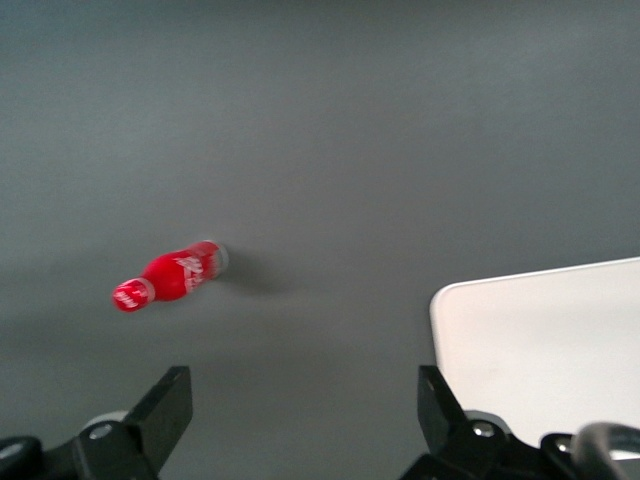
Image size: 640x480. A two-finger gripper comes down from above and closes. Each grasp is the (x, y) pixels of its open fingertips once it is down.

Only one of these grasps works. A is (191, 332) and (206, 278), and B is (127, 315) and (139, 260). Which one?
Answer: B

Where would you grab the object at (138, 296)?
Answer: [[147, 325], [151, 258]]

